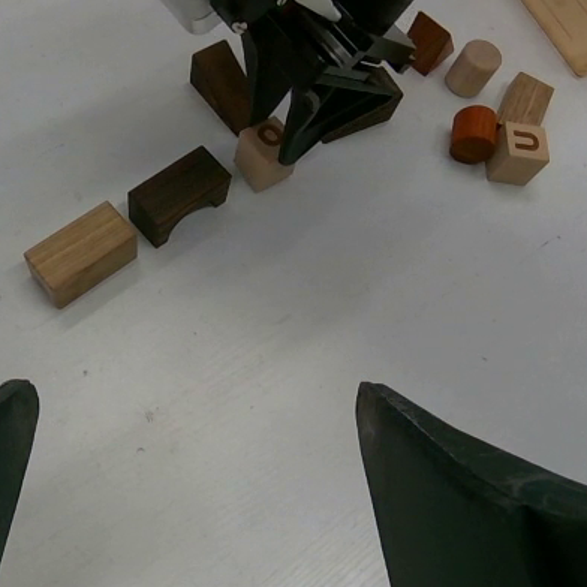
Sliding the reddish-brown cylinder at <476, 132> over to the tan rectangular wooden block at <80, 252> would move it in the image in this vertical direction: down.
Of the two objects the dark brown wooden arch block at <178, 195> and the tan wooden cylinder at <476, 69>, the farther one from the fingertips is the tan wooden cylinder.
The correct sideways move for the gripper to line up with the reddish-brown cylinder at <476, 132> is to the right.
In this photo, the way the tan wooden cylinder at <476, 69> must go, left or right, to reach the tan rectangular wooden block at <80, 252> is left.
